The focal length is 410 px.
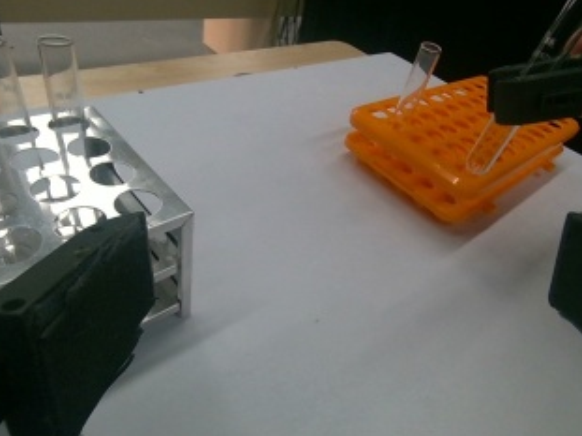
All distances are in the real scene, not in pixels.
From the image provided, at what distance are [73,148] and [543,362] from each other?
0.285 metres

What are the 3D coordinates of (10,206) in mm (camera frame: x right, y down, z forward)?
(-108, -4, 160)

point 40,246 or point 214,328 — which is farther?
point 214,328

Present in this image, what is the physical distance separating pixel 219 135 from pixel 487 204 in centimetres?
23.4

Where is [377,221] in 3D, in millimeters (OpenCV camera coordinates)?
(67, 3, 311)

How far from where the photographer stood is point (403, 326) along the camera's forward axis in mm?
241

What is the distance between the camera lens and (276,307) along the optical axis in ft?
0.775

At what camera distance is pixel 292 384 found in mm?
203

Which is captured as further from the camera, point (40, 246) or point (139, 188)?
point (139, 188)

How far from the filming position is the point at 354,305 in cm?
24.6

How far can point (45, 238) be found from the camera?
0.152 metres

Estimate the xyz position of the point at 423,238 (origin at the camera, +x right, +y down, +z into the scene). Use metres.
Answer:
(0.102, 0.016, 0.306)

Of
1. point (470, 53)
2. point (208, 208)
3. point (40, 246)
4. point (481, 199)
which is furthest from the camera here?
point (470, 53)

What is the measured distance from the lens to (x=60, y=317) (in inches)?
2.43

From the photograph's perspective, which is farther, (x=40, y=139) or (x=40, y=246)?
(x=40, y=139)

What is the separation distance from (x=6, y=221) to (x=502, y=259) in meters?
0.308

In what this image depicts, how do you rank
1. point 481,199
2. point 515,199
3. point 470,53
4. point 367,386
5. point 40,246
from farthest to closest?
point 470,53
point 515,199
point 481,199
point 367,386
point 40,246

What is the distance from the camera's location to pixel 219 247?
0.263m

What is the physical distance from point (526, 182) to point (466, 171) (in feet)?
0.496

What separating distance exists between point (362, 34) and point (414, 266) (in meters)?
1.319

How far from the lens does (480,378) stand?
0.732ft

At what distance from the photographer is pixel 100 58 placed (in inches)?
74.54

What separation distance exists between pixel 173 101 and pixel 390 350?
0.297 m
